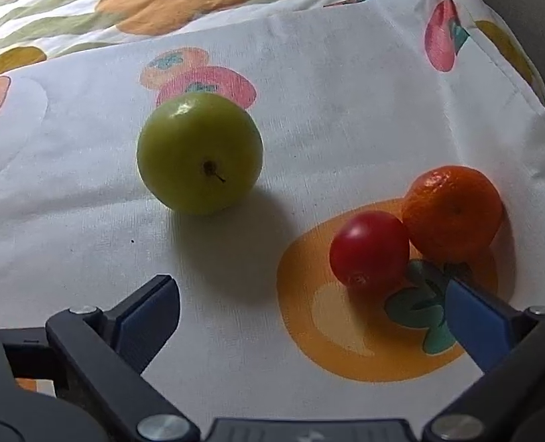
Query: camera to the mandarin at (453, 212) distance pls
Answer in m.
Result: 0.178 m.
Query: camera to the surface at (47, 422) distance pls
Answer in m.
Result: 0.058 m.
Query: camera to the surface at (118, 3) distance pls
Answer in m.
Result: 0.786 m.
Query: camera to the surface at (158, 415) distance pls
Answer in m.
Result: 0.065 m.
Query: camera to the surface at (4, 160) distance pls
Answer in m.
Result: 0.271 m.
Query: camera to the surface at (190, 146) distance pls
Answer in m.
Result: 0.197 m.
